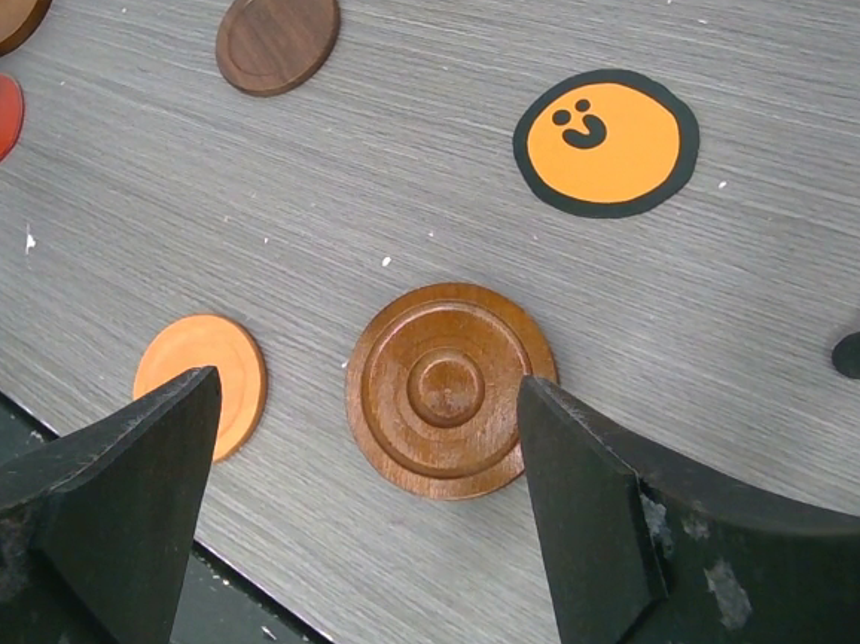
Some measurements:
For the fingers to line up with the smiley coaster located at [606, 139], the hand should shift 4.8 inches right.
Looking down the gripper's axis, the fingertips are behind the smiley coaster located at [606, 139] by 7.8 inches.
The along-axis distance from the fingertips to the ringed wooden coaster located at [453, 344] works out to 4.5 inches.
The approach depth from the fingertips to the rimmed brown coaster located at [281, 20] is about 13.1 inches.
The side offset from the fingertips to the ringed wooden coaster located at [453, 344] works out to 1.6 inches right.
From the hand's current position, the rimmed brown coaster located at [281, 20] is to the left.
